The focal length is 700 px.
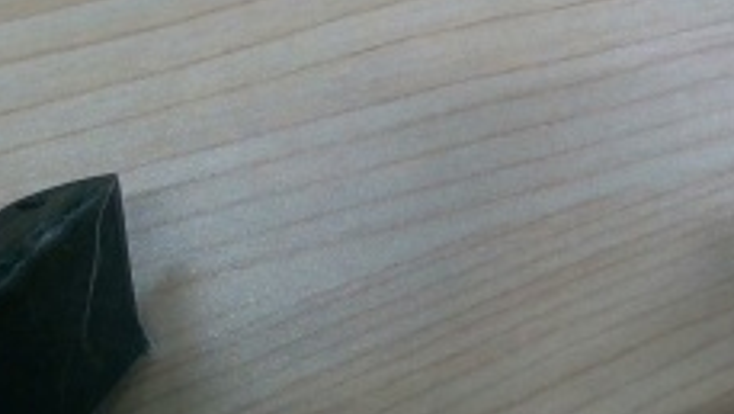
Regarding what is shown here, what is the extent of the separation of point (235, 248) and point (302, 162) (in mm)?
17

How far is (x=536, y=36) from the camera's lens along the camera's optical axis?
0.117 m

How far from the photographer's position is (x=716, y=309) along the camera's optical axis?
0.099m

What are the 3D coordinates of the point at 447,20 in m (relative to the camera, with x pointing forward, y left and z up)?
(0.119, -0.014, 0.032)

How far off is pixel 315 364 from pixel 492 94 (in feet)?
0.167

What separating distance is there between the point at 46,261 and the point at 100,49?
60 mm

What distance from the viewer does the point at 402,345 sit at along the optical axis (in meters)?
0.100

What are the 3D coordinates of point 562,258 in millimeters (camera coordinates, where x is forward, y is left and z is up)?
(103, -29, -8)

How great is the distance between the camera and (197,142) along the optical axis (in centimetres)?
11.3

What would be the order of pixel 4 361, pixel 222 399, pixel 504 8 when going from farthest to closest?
pixel 504 8 → pixel 222 399 → pixel 4 361

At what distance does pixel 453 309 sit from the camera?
0.101m

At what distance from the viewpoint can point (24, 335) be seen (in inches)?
2.69

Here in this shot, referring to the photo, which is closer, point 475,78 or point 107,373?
point 107,373

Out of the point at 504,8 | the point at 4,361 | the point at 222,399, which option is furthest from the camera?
the point at 504,8

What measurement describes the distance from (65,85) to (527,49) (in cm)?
7.7

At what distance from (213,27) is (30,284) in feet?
0.212

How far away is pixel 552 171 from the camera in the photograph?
10.8 centimetres

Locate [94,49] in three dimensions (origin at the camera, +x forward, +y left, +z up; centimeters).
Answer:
(12.0, 4.6, 2.7)

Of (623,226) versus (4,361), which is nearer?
(4,361)

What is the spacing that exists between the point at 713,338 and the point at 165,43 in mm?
99

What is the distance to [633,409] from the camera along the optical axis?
9.5 centimetres

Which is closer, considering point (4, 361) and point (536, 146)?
point (4, 361)

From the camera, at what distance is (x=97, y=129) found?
11.5cm
